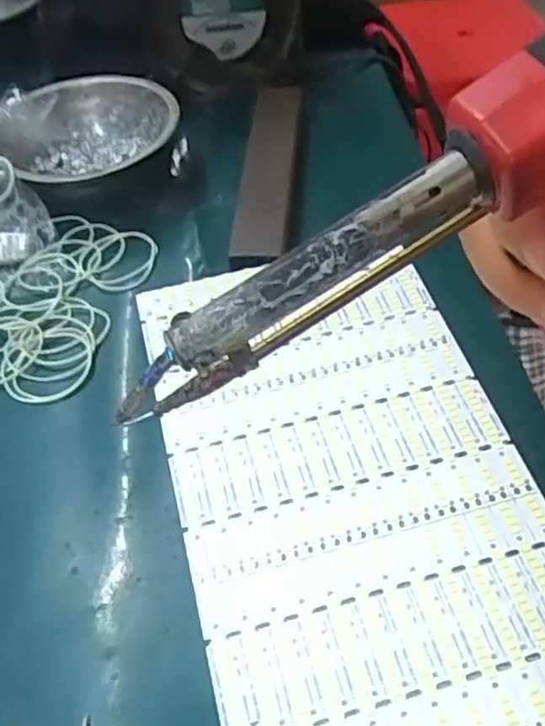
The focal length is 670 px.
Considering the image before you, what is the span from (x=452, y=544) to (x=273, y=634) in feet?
0.254

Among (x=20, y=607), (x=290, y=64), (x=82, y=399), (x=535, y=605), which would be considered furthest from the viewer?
(x=290, y=64)

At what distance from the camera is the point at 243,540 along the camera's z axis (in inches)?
10.31

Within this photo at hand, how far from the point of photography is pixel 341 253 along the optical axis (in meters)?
0.164

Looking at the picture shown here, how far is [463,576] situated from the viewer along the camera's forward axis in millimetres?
244

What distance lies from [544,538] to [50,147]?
0.417 metres

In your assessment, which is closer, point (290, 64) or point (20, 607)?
point (20, 607)

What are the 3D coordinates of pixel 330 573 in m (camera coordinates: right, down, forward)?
(0.022, 0.081, 0.249)

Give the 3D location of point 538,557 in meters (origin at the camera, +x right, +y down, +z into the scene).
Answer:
(0.102, 0.074, 0.246)

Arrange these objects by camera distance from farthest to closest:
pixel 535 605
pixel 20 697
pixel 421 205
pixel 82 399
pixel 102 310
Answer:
pixel 102 310 > pixel 82 399 > pixel 20 697 > pixel 535 605 > pixel 421 205

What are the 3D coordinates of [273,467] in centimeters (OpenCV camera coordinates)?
(0.0, 4.5, 28.4)

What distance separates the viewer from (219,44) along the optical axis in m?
0.517

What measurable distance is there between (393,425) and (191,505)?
95 mm

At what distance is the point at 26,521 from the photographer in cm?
31.3

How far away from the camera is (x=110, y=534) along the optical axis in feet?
0.997

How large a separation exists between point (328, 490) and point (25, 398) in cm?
18.1

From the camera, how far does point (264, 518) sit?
0.880 feet

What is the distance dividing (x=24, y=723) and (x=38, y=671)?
20mm

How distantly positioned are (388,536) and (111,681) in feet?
0.411

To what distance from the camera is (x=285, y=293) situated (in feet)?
0.539

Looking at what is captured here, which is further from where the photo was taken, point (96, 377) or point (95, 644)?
point (96, 377)

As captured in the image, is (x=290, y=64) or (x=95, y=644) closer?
(x=95, y=644)

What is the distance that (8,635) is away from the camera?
0.908 ft
